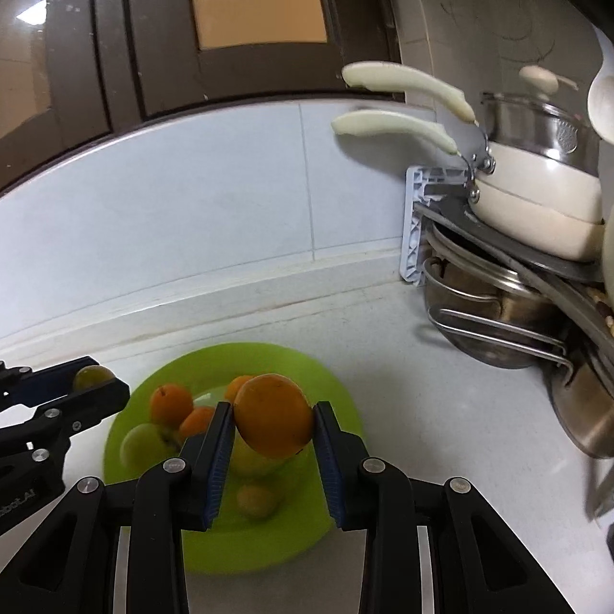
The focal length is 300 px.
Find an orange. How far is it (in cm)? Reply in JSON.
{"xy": [272, 412], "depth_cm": 10.5}
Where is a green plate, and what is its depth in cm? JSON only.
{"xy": [238, 544], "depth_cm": 15.9}
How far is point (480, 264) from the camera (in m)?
0.207
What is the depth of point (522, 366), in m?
0.237
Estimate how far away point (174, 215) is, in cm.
29.5
